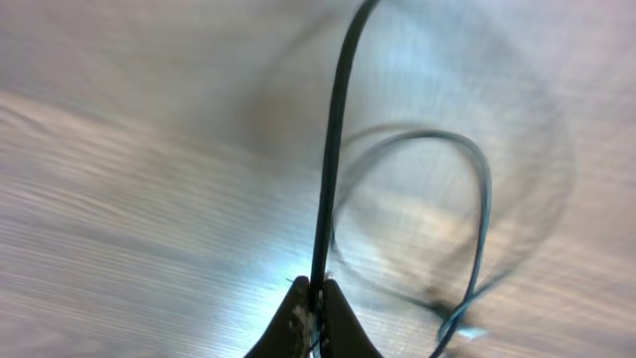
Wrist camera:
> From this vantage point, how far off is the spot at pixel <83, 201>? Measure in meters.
The spot at pixel <83, 201> sits about 0.184 meters away.
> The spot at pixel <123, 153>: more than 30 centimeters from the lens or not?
No.
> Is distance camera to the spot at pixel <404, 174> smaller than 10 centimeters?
No.
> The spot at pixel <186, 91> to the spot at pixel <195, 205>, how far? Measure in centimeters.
Straight line: 6.2 centimeters.
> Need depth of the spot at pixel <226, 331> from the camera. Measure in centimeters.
Around 21.4 centimeters.
